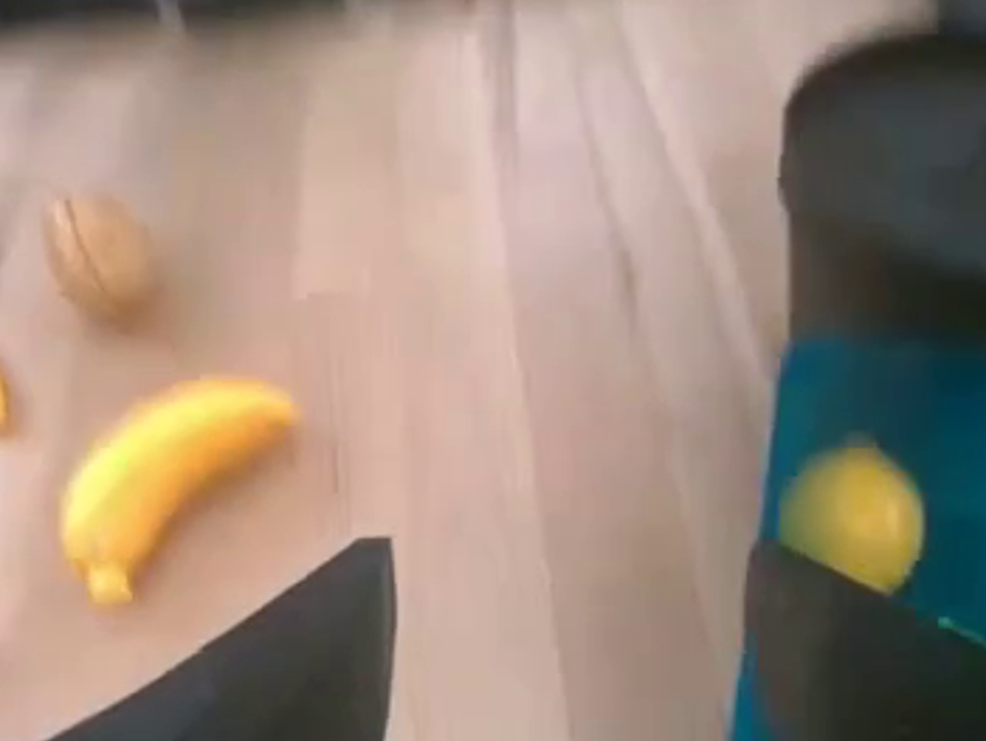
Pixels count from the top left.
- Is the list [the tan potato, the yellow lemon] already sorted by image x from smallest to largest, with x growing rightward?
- Yes
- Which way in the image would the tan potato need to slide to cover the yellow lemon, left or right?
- Right
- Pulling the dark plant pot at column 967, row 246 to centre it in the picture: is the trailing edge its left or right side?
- Right
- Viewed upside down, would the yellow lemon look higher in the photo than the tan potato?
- Yes
